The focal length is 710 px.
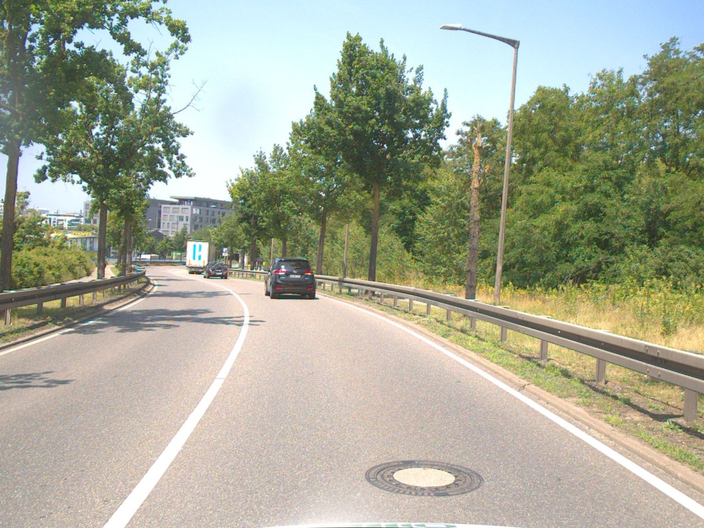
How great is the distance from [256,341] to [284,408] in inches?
243

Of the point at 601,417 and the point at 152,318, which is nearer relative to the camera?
the point at 601,417

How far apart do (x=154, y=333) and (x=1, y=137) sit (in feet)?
16.3

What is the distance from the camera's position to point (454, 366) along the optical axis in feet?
34.2

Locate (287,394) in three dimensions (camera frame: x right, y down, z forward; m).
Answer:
(-0.75, 1.44, 8.23)

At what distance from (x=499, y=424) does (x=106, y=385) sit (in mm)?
4874

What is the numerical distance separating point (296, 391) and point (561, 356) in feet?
16.3

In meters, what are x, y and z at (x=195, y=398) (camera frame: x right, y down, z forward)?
(-1.78, 1.46, 8.12)

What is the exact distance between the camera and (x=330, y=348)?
494 inches

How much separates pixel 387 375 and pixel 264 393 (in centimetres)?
199

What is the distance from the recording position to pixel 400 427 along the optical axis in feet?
21.8

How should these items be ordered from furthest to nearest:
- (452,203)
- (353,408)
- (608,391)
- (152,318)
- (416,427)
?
(452,203), (152,318), (608,391), (353,408), (416,427)

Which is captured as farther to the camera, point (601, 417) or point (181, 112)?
point (181, 112)

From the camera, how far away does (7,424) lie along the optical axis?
6736 millimetres

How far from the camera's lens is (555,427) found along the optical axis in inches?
265

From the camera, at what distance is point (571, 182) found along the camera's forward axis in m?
34.4

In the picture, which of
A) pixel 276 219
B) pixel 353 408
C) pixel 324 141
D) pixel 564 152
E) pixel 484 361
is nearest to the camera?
pixel 353 408

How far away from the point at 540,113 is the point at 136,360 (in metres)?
32.1

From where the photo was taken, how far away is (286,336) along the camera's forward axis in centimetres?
1442

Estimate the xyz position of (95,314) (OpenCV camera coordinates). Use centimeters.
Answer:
(-657, 124, 1832)

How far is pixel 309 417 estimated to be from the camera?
7.04 meters

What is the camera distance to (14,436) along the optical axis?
6.32m

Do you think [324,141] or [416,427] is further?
[324,141]
